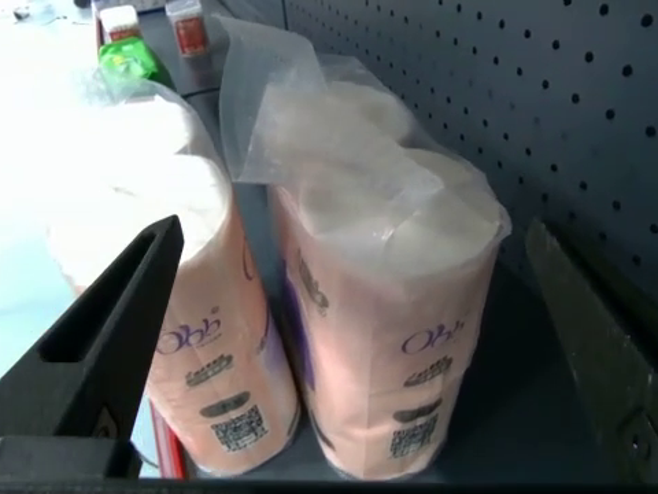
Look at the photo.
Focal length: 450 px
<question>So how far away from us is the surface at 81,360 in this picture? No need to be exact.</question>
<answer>roughly 8 centimetres</answer>
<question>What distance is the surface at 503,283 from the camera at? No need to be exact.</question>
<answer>roughly 38 centimetres</answer>
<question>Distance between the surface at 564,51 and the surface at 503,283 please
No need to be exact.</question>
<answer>roughly 18 centimetres</answer>
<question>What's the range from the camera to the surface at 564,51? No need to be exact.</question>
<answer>roughly 29 centimetres</answer>
